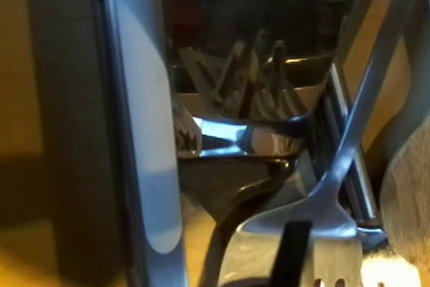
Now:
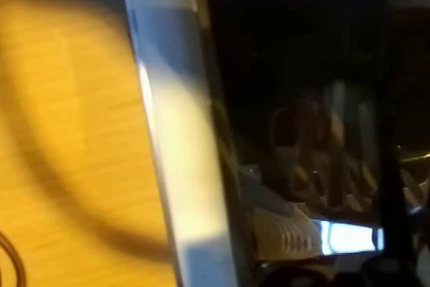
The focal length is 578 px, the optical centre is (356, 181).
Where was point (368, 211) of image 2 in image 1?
[277, 120]
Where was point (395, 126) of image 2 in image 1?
[305, 60]
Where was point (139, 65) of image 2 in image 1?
[109, 0]
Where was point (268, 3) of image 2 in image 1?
out of view
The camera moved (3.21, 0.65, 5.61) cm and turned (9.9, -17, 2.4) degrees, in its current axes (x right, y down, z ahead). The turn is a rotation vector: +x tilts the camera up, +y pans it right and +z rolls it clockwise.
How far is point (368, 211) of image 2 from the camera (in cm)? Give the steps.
Match in image 1: (277, 120)
Lens distortion: small
With the camera's turn undone = (277, 120) rotated by (-9.9, 17, -2.4) degrees = (450, 221)
Disparity in x = 450 - 368 = 82 px
Pixels from centre = 450 - 356 = 94 px
Depth = (focal length * move right - pixels from centre * move ahead) / disparity = (578 * 3.21 - 94 * 5.61) / 82 = (1855.38 - 527.34) / 82 = 1328.04 / 82 = 16.2 cm
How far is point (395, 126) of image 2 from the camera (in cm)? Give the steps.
Match in image 1: (305, 60)
Lens distortion: small
With the camera's turn undone = (305, 60) rotated by (-9.9, 17, -2.4) degrees = (475, 160)
Disparity in x = 475 - 395 = 80 px
Pixels from centre = 475 - 356 = 119 px
Depth = (focal length * move right - pixels from centre * move ahead) / disparity = (578 * 3.21 - 119 * 5.61) / 80 = (1855.38 - 667.59) / 80 = 1187.79 / 80 = 14.8 cm
